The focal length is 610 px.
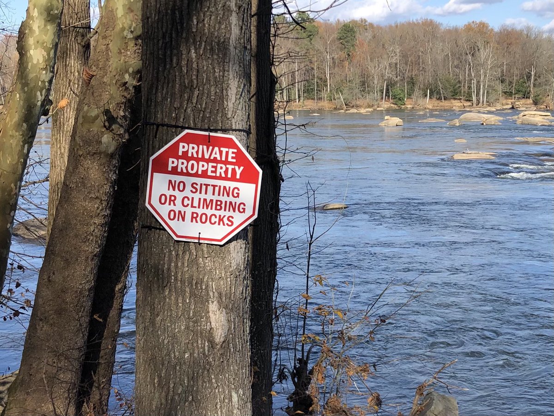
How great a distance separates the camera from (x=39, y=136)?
30109 mm

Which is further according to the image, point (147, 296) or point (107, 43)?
point (107, 43)

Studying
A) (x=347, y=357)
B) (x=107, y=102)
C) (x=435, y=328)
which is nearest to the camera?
(x=107, y=102)

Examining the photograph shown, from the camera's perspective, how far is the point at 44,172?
17141mm

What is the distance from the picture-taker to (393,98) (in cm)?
7731

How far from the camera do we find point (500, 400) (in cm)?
629

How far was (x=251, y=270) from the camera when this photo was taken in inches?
156

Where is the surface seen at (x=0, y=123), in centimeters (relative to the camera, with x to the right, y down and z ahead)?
(-213, -65, 472)

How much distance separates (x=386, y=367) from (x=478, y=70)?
79.3 metres

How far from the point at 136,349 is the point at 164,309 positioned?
285 mm

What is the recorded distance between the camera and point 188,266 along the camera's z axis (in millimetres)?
2461

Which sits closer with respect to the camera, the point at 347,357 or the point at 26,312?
the point at 347,357

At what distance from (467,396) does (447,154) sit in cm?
2075

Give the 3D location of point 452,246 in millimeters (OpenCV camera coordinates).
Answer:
(3343, 734, 11695)

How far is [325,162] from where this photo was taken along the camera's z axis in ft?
77.9

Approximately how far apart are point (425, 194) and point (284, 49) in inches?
511

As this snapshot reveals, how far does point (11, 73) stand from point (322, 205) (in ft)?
28.2

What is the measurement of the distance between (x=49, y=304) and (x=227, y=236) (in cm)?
217

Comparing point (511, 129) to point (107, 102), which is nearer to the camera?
point (107, 102)

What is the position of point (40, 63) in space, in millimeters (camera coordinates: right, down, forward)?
(-1800, -1098, 4676)

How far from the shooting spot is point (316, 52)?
7.48 meters

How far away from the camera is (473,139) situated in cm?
3180

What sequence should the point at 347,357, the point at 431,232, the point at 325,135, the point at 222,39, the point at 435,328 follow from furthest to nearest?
1. the point at 325,135
2. the point at 431,232
3. the point at 435,328
4. the point at 347,357
5. the point at 222,39
